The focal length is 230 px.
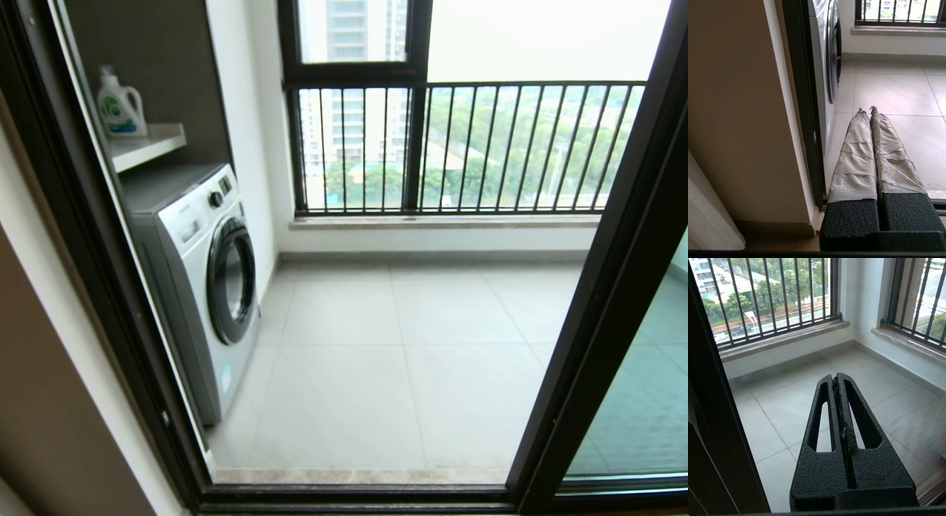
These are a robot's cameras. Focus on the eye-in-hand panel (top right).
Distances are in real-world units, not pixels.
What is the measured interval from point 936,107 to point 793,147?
1.484 m

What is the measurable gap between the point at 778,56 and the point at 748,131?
24.3 cm

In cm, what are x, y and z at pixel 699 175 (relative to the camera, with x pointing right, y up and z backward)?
(-36.2, -14.5, -77.2)

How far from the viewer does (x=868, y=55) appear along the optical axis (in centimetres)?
249.9

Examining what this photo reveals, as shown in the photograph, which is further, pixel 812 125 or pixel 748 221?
pixel 748 221

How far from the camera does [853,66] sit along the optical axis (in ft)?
7.957

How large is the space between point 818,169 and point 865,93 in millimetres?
1254

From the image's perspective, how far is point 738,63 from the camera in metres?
0.530

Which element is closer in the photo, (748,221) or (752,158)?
(752,158)

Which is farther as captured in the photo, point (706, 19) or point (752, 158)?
point (752, 158)

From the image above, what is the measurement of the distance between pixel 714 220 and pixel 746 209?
154 mm

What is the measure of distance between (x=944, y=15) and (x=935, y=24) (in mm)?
119

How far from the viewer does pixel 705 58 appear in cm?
53.7

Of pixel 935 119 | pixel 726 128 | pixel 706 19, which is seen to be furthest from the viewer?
pixel 935 119

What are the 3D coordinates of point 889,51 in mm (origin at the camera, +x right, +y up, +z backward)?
(777, 836, -2427)

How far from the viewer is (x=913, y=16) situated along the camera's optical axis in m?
2.333

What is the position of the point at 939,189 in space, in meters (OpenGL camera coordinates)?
(0.641, -0.316, -1.140)

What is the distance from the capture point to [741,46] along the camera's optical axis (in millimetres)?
501

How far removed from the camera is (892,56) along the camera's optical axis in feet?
8.064

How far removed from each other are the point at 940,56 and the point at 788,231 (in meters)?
2.334

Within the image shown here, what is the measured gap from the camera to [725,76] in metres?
0.560

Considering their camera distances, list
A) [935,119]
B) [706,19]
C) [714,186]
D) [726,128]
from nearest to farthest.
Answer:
[706,19]
[726,128]
[714,186]
[935,119]

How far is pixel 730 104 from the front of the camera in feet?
2.016
